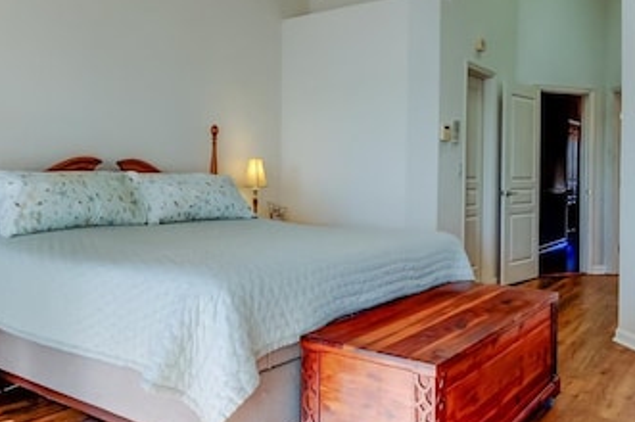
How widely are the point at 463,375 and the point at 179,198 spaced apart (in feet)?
7.69

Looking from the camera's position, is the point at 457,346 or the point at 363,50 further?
the point at 363,50

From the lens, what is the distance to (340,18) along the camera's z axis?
4.93 meters

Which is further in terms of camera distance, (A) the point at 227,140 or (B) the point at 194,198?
(A) the point at 227,140

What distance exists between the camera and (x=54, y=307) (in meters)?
2.65

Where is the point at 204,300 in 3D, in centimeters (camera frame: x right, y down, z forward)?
(-38, 29, 217)

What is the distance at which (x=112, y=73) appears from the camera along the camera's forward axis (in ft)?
13.9

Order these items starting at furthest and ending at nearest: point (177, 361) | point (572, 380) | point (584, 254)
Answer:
point (584, 254) → point (572, 380) → point (177, 361)

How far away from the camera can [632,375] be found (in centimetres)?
348

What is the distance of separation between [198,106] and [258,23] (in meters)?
0.93

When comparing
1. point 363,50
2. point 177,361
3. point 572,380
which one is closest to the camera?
point 177,361

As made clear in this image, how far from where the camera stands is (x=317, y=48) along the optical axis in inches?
201

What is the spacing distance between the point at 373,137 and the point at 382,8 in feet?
3.21

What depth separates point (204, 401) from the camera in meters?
2.13

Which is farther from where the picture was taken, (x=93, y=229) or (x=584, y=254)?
(x=584, y=254)

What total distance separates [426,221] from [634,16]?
1.94m

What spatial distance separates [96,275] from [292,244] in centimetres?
89

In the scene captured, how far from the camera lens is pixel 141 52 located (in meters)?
4.38

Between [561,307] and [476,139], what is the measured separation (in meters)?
1.57

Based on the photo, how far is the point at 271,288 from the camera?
91.6 inches

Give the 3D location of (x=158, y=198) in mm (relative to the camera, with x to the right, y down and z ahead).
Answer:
(-983, -86, 3926)

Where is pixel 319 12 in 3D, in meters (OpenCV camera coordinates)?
(0.02, -1.70, 5.25)

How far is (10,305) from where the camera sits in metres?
2.89
